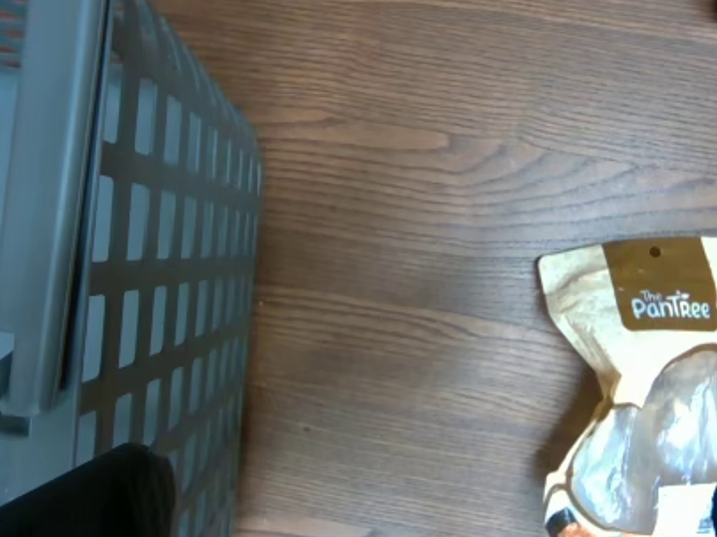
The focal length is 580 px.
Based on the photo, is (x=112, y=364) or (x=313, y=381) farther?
(x=313, y=381)

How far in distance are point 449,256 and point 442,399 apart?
10.3cm

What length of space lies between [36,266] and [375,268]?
274mm

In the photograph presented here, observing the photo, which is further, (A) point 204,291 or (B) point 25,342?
(A) point 204,291

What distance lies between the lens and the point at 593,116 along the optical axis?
38.8 cm

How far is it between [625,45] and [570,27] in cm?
4.1

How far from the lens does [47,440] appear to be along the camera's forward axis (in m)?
0.161

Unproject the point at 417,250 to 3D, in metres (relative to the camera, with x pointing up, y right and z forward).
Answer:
(0.013, 0.043, 0.409)

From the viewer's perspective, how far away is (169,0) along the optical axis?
436 mm

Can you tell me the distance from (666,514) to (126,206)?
0.361m

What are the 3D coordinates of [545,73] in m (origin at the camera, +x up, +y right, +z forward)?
(0.138, 0.132, 0.393)

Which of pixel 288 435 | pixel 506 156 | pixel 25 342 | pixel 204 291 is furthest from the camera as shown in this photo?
pixel 288 435

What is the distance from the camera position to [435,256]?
1.337 ft

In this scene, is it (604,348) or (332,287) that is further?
(332,287)

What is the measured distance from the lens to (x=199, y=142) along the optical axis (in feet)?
0.882

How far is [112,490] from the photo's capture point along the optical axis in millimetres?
88

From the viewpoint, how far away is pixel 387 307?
414 millimetres

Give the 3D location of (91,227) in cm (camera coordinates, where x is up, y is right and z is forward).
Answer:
(1.1, -7.0, 16.5)

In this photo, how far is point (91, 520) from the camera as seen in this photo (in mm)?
83

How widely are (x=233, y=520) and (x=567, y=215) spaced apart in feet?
1.064

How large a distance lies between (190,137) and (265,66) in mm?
190

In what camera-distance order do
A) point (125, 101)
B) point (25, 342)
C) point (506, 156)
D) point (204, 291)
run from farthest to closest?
point (506, 156) > point (204, 291) > point (125, 101) > point (25, 342)

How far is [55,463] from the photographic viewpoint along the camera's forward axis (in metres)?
0.161
